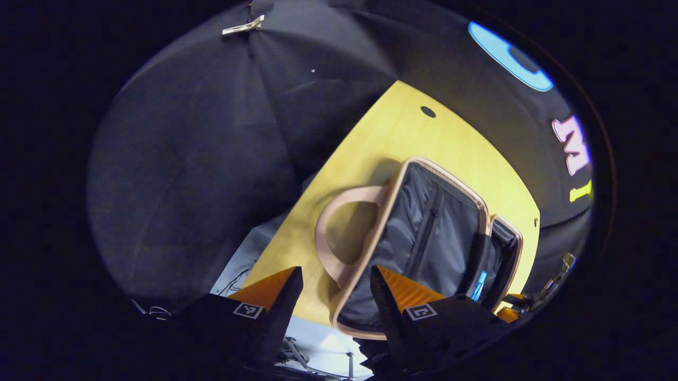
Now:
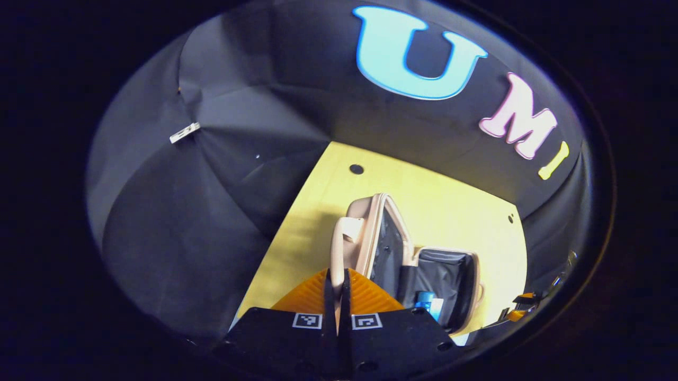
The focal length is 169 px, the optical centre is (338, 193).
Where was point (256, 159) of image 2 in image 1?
[310, 73]
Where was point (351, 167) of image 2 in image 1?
[423, 108]
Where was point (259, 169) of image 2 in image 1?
[309, 84]
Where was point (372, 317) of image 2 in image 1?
on the gripper
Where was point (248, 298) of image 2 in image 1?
[273, 253]
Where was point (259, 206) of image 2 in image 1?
[298, 131]
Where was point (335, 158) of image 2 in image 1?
[405, 97]
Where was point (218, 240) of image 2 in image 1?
[234, 167]
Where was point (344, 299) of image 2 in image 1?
on the gripper
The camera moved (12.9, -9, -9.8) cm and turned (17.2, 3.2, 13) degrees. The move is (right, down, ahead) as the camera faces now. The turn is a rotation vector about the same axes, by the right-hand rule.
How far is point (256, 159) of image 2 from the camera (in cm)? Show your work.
Match in image 1: (310, 73)
Lens distortion: too large to triangulate
Estimated depth ≈ 56.0 cm
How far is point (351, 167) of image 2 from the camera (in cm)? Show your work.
Match in image 1: (423, 108)
Lens distortion: too large to triangulate
Estimated depth ≈ 59.0 cm
